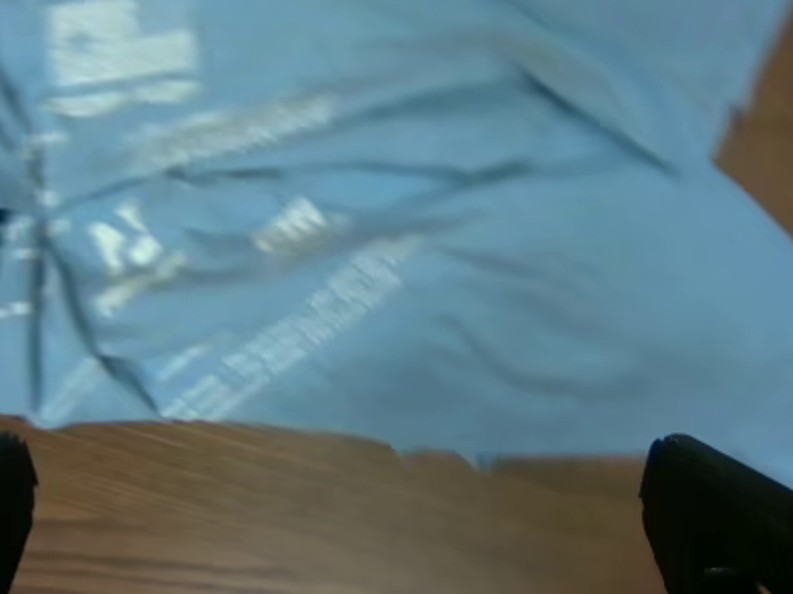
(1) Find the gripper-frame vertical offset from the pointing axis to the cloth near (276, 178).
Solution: You'd move 5.9 cm down.
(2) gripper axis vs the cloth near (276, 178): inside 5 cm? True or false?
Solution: False
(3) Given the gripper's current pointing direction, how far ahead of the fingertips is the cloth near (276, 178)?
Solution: Around 28.2 cm forward.
